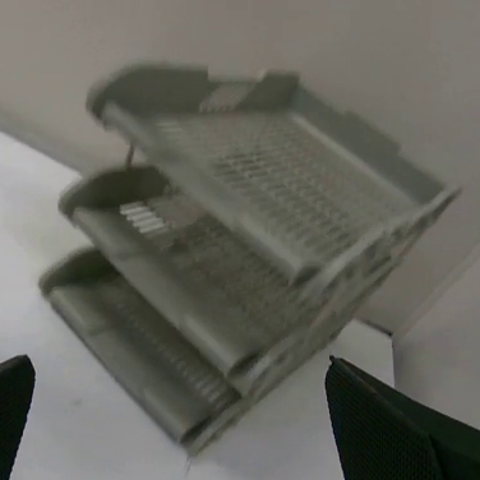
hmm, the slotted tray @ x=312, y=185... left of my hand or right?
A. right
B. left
A.

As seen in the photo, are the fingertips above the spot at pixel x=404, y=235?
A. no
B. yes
A.

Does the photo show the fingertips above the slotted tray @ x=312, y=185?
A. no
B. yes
A.

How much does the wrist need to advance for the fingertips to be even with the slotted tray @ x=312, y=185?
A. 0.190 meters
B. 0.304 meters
B.

